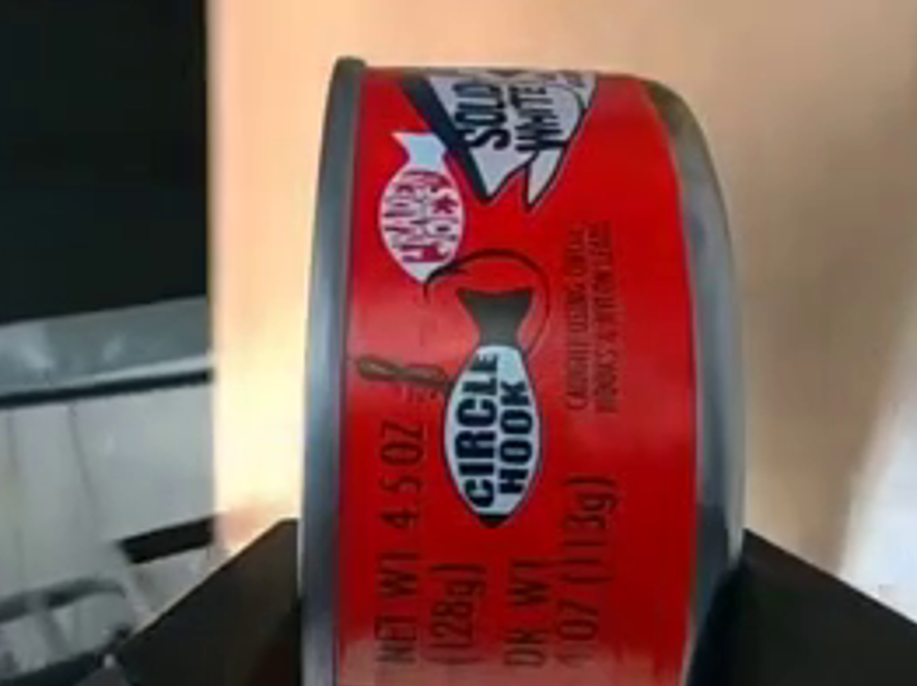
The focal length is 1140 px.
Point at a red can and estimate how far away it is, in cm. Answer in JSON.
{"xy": [526, 320], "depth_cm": 8.9}
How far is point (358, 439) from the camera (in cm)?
8.7
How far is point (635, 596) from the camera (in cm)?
8.8
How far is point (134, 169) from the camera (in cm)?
119.8
